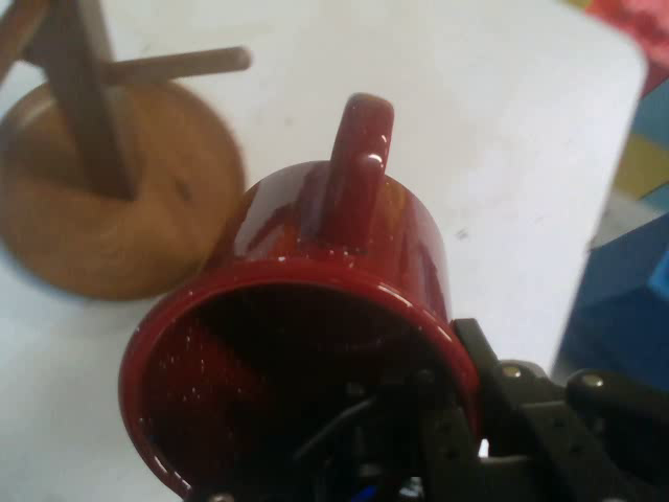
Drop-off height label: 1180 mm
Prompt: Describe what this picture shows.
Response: A glossy red mug is held by a black gripper above a white table, next to a wooden stand with a round base and pegs.

Prompt: Tell me the distance from the viewpoint to the wooden mug tree @ (105, 178).
Response: 348 mm.

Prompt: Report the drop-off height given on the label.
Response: 1180 mm

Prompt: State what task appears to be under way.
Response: The gripper seems to be hanging a mug on a wooden stand.

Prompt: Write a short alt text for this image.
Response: Wrist-camera view of a gripper holding a mug beside a wooden rack.

Prompt: How far does the spot at (618, 134) lie from the point of view of this shot?
Response: 473 mm.

